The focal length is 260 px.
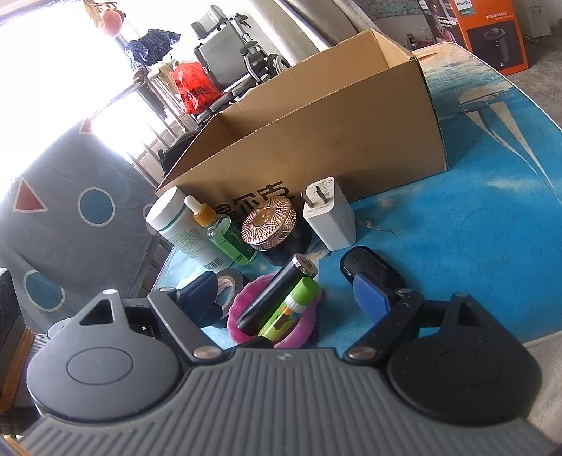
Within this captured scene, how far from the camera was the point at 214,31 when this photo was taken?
1.613 metres

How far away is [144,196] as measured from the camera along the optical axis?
4.810ft

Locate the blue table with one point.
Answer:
(474, 245)

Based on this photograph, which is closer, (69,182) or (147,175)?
(69,182)

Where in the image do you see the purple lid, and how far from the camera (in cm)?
(239, 302), 21.7 cm

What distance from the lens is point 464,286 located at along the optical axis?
14.2 centimetres

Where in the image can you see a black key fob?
(372, 269)

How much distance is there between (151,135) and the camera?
1699mm

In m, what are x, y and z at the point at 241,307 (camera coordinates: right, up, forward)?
(-0.038, -0.080, 0.216)

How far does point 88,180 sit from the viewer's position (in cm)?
114.5

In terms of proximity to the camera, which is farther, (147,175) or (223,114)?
(147,175)

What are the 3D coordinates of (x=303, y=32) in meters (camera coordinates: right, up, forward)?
(0.092, 0.948, 1.115)

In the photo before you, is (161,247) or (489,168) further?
(161,247)

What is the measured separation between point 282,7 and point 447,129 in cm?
117.8

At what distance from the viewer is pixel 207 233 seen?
26.5 centimetres

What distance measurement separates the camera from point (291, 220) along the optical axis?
23.5 cm

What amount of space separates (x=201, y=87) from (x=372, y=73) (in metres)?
1.333

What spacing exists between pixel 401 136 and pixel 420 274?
111mm

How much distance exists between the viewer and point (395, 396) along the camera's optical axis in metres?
0.041

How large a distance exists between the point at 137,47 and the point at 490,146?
5.976 ft
